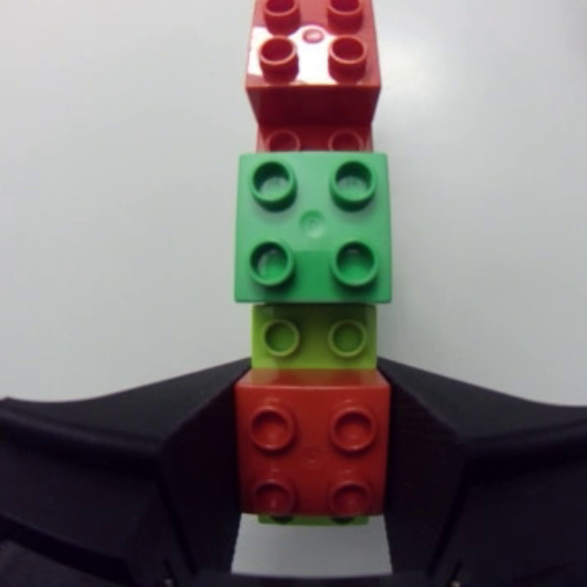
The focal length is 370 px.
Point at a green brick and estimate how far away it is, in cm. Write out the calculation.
Location: (312, 255)
Edges: (237, 227), (388, 227)
Apparent size = 388 - 237 = 151 px
Physical size: about 3.2 cm
Distance = focal length * physical size / apparent size = 370 * 3.2 / 151 = 7.8 cm
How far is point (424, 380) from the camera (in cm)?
7.4
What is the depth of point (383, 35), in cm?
15.9
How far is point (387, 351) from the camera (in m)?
0.146
